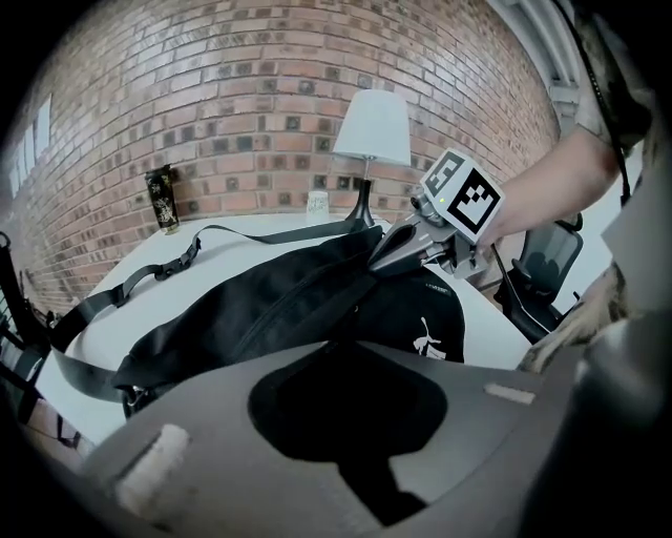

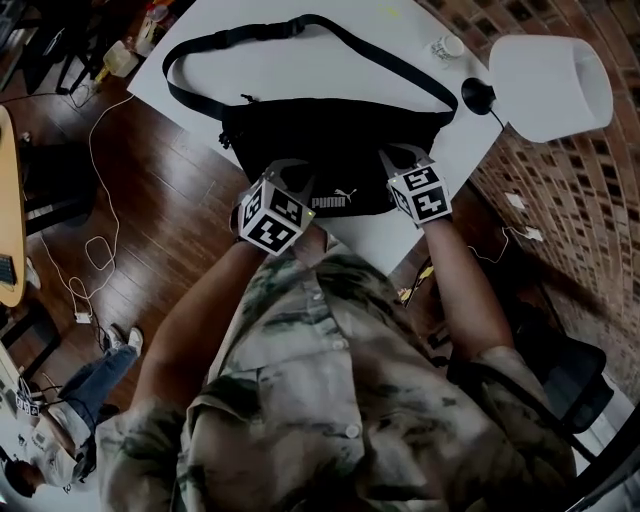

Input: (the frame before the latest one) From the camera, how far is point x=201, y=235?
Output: 330 mm
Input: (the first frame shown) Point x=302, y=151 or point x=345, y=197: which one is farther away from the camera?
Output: point x=345, y=197
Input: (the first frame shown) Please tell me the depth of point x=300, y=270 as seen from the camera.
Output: 153 mm
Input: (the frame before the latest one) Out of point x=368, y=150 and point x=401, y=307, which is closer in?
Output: point x=401, y=307
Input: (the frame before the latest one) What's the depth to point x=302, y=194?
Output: 507 mm
